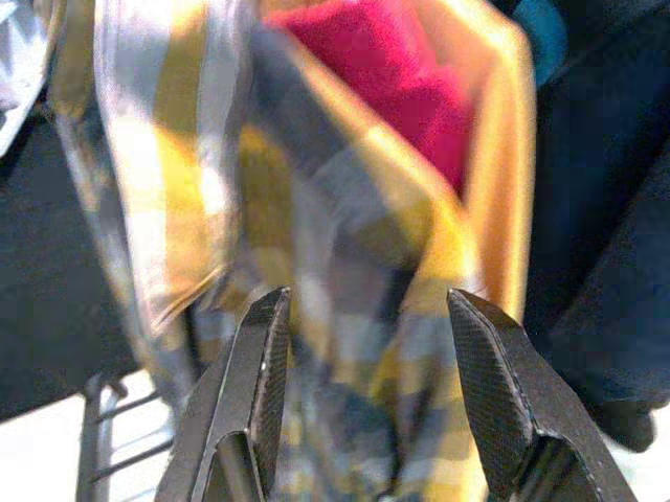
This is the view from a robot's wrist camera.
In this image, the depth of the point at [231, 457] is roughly 6.7 centimetres.
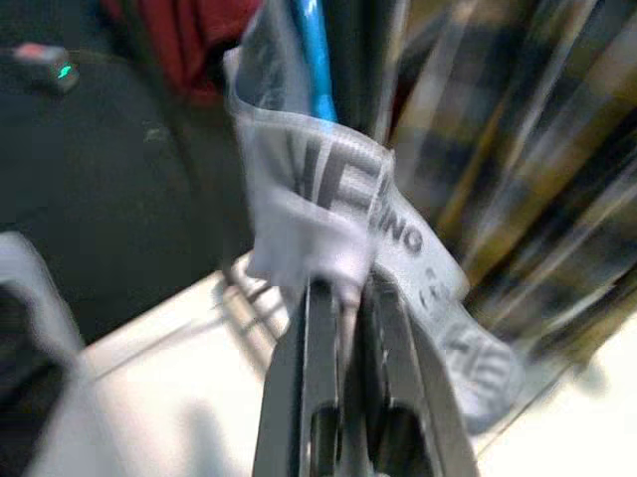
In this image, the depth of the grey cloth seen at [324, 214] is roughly 9.5 centimetres.
